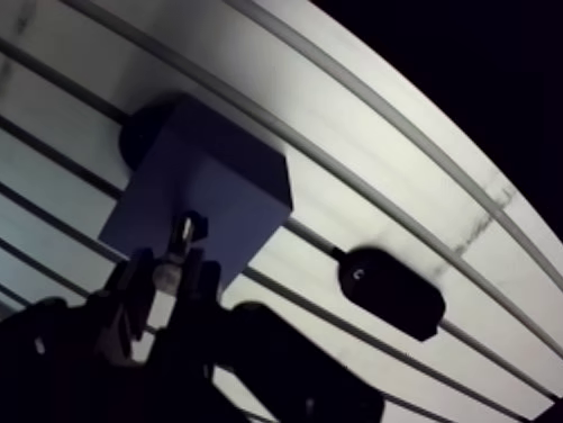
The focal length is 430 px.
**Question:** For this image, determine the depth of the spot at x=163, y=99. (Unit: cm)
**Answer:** 25

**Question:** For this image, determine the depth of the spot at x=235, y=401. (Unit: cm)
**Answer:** 38

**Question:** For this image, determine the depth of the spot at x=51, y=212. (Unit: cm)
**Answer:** 28

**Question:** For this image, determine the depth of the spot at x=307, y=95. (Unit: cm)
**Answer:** 25

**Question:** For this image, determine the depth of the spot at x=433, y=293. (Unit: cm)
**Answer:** 32

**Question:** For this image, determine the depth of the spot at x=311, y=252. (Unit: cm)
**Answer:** 31

